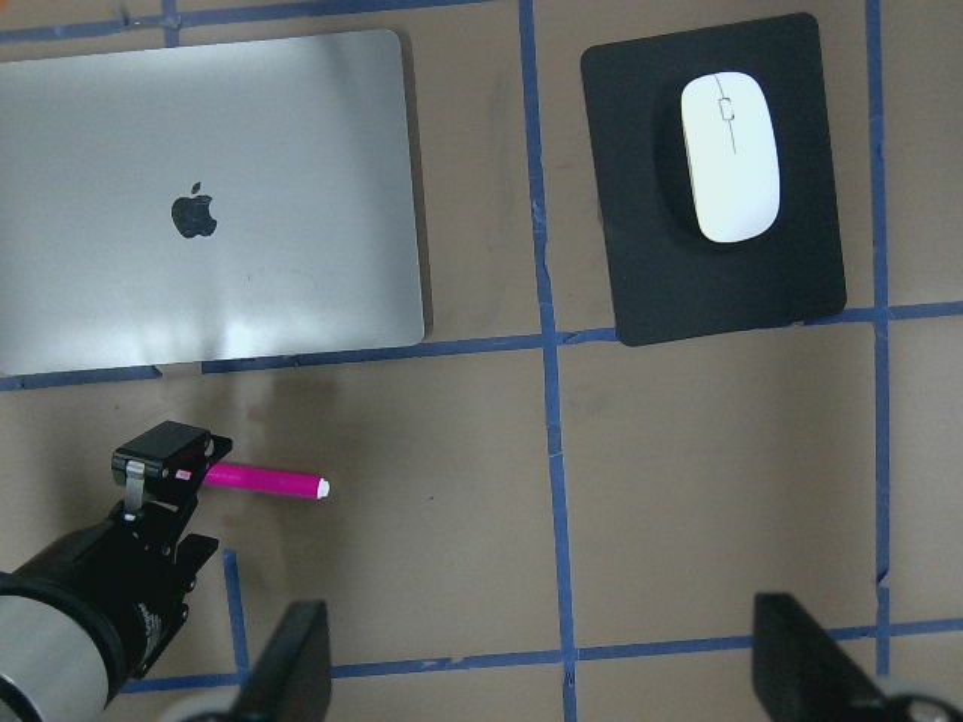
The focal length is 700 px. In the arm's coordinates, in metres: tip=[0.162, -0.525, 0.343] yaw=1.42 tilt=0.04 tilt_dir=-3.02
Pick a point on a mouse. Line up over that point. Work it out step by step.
Mouse: at (727, 121)
Where the gripper would land: (509, 416)
Offset right in the picture ≈ 0.148 m
Offset up in the picture ≈ 0.199 m
Picture right, in the arm's axes = (cos(yaw), sin(yaw)) = (cos(1.42), sin(1.42)) = (0.150, 0.989)
Picture up, in the arm's axes = (-sin(yaw), cos(yaw)) = (-0.989, 0.150)
Move = offset right × picture right + offset up × picture up = 0.148 × (0.150, 0.989) + 0.199 × (-0.989, 0.150) = (-0.175, 0.176) m
Target = tip + move = (0.162, -0.525) + (-0.175, 0.176) = (-0.013, -0.349) m
Length of the move = √((-0.175)² + 0.176²) = 0.248 m
Lined up before moving (within 0.02 m)? 0.248 ≥ 0.02, so no
